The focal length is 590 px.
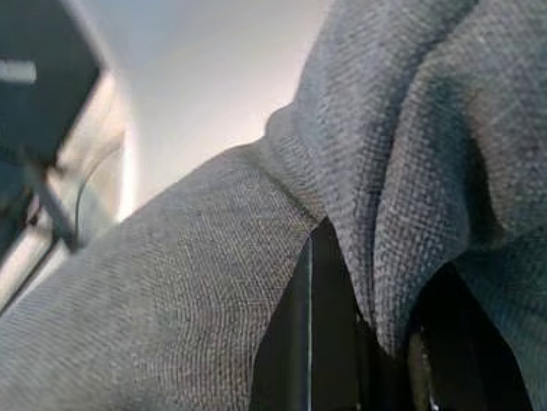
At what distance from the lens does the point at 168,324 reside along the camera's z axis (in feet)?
0.367

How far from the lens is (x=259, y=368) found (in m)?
0.074

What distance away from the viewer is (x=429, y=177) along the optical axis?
67mm

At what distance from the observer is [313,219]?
11.6 centimetres

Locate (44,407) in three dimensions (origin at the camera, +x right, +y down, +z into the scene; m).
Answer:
(-0.042, 0.036, 0.114)

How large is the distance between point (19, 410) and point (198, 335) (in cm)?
3.8

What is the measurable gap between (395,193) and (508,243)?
2.8 centimetres

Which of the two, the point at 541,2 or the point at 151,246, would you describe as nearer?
the point at 541,2

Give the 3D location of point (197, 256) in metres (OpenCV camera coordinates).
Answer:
(-0.015, 0.010, 0.122)

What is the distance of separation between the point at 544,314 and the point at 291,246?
0.046 meters

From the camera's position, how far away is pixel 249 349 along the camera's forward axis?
10.3cm

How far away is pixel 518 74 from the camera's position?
60 mm

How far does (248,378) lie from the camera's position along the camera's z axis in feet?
0.327

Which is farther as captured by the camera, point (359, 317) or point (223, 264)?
point (223, 264)

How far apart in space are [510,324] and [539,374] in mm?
11

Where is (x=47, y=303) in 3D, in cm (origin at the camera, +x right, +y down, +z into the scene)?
(-4.7, 2.0, 12.8)

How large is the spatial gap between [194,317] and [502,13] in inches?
2.99

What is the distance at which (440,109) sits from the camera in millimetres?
64

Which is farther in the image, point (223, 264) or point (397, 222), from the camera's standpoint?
point (223, 264)

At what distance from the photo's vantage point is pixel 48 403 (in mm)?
114
